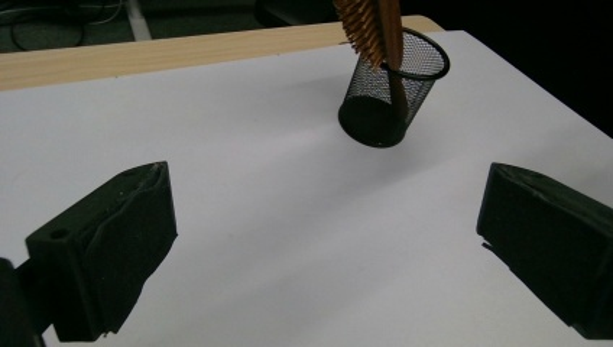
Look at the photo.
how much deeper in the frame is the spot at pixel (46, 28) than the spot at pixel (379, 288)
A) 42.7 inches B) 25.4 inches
A) 42.7 inches
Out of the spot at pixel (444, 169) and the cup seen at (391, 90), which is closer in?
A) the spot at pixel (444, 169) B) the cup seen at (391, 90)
B) the cup seen at (391, 90)
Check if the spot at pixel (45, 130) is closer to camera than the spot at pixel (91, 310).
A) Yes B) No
B) No
